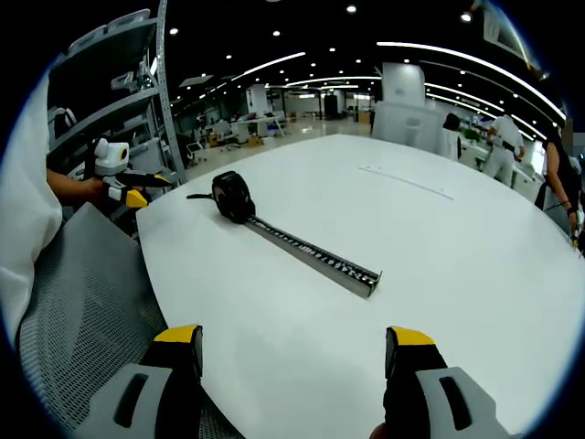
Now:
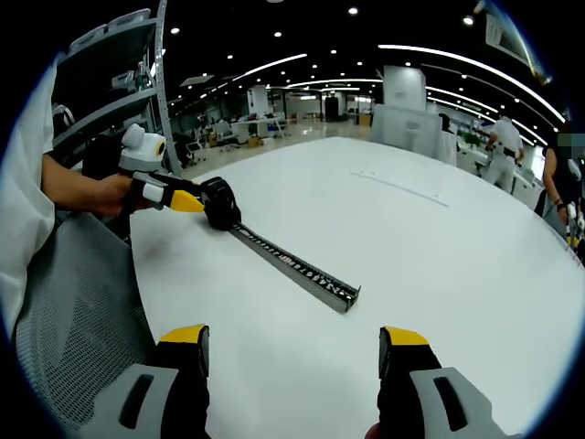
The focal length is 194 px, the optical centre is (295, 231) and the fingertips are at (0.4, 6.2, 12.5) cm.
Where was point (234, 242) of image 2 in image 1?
[250, 235]
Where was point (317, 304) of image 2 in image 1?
[339, 290]
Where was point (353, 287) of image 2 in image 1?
[374, 273]
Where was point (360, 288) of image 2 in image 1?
[381, 273]
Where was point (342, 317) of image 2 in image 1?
[364, 302]
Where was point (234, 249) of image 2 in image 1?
[250, 240]
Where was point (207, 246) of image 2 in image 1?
[222, 239]
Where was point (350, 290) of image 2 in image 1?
[372, 275]
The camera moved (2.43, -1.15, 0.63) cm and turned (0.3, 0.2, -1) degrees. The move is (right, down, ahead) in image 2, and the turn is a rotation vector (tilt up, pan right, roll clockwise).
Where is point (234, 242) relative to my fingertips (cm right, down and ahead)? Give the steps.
Match in image 1: (250, 235)
Lens distortion: too large to triangulate
Depth ≈ 29.4 cm
Right of the camera ≈ -9.5 cm
Down from the camera ≈ 1.7 cm
From the fingertips = (right, down, depth) − fingertips = (-9.5, 1.7, 29.4) − (0.4, 6.2, 12.5) = (-9.9, -4.5, 16.9) cm
Would closing now pinch that exact spot? no
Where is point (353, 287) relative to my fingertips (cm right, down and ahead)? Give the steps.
Match in image 1: (374, 273)
Lens distortion: too large to triangulate
Depth ≈ 19.9 cm
Right of the camera ≈ 6.4 cm
Down from the camera ≈ 6.1 cm
From the fingertips = (right, down, depth) − fingertips = (6.4, 6.1, 19.9) − (0.4, 6.2, 12.5) = (6.0, -0.1, 7.4) cm
Would closing now pinch that exact spot? no
